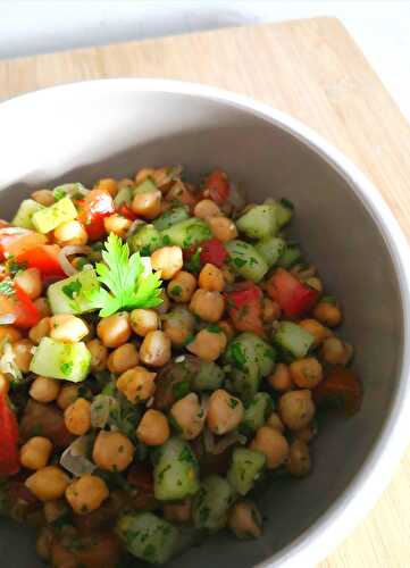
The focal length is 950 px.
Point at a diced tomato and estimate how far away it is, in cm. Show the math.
Position in the image: (291, 293)
Endpoints: (270, 277), (310, 308)
Size in the image = √((310 - 270)² + (308 - 277)²) = 51 px
Real size ≈ 1.5 cm
Distance from the camera = focal length × real size / size in the image = 950 × 1.5 / 51 = 27.9 cm
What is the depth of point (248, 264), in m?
0.285
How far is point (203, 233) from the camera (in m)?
0.289
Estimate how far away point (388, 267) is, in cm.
25.2
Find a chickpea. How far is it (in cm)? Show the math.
Position in the image: (189, 416)
Endpoints: (186, 394), (192, 439)
Size in the image = √((192 - 186)² + (439 - 394)²) = 45 px
Real size ≈ 1.2 cm
Distance from the camera = focal length × real size / size in the image = 950 × 1.2 / 45 = 25.3 cm
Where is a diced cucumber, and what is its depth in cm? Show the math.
Position in the image: (175, 470)
Endpoints: (173, 500), (177, 437)
Size in the image = √((177 - 173)² + (500 - 437)²) = 63 px
Real size ≈ 1.7 cm
Distance from the camera = focal length × real size / size in the image = 950 × 1.7 / 63 = 25.6 cm
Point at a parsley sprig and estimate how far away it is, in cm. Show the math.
Position in the image: (124, 281)
Endpoints: (108, 236), (134, 307)
Size in the image = √((134 - 108)² + (307 - 236)²) = 76 px
Real size ≈ 2.2 cm
Distance from the camera = focal length × real size / size in the image = 950 × 2.2 / 76 = 27.5 cm
